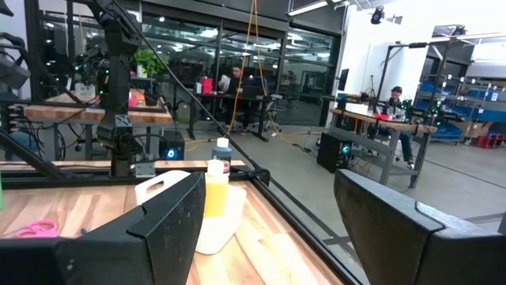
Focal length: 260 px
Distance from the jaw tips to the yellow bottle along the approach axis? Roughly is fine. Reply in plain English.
Looking down the gripper's axis, the fingertips are behind the yellow bottle by 0.29 m.
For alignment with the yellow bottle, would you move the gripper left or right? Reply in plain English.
The side of the gripper that the yellow bottle is on is the left.
